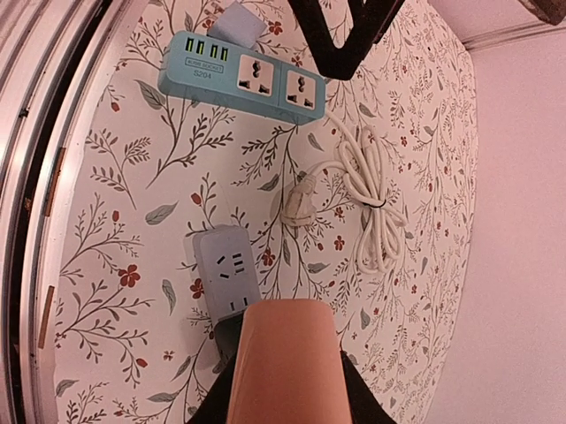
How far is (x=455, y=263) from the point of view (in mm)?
540

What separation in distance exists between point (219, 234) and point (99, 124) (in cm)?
13.3

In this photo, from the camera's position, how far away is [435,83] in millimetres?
493

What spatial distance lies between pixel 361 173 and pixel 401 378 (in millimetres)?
372

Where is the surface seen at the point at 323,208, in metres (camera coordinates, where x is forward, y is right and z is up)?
(0.330, 0.042, 0.001)

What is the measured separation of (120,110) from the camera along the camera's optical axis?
8.21 inches

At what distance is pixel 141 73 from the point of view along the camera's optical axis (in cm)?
21.6

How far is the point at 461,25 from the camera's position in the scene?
594 mm

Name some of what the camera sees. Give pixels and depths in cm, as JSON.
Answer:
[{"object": "grey strip", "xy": [223, 271], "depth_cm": 23.5}, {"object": "pink adapter", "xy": [288, 362], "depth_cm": 6.5}]

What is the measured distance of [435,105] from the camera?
0.488 metres

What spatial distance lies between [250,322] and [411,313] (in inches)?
17.82

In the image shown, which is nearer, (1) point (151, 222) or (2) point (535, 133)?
(1) point (151, 222)

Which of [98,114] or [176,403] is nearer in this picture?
[98,114]

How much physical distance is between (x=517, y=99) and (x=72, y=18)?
82.4cm

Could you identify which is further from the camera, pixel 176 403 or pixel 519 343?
pixel 519 343

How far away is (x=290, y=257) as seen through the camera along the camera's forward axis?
306 millimetres

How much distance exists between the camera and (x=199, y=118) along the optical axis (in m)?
0.248

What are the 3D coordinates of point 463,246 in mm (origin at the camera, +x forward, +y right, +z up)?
(565, 384, -77)
